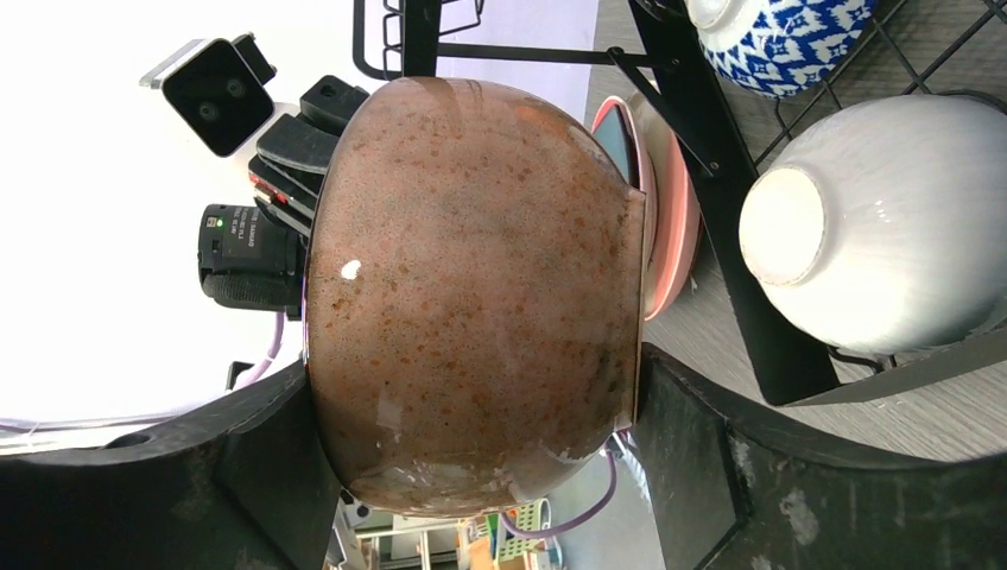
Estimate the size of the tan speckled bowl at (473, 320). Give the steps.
True span ≈ 9.6 cm
Edges: (466, 514), (480, 82)
Span in pixels = √((480 − 466)² + (514 − 82)²) = 432 px
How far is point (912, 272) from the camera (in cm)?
19.8
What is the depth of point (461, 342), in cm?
9.8
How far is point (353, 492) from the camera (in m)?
0.112
